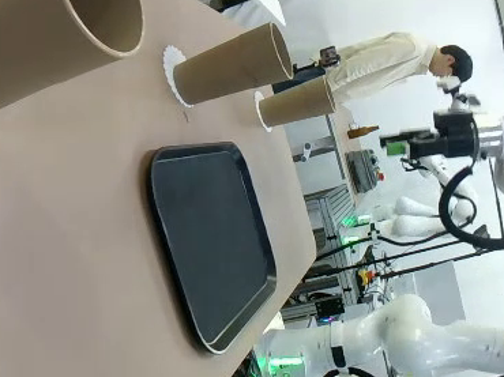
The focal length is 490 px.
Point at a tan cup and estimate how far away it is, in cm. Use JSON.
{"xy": [59, 15], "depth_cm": 20.3}
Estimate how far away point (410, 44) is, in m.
2.536
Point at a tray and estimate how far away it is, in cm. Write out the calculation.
Pixel: (200, 192)
Endpoints: (187, 146), (241, 328)
Span in the image = sqrt((241 - 187)^2 + (328 - 146)^2) = 190 px
True span ≈ 27.7 cm
Distance = focal length * true span / span in the image = 490 * 27.7 / 190 = 71.4 cm
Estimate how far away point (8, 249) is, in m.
0.322
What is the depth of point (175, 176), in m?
0.621
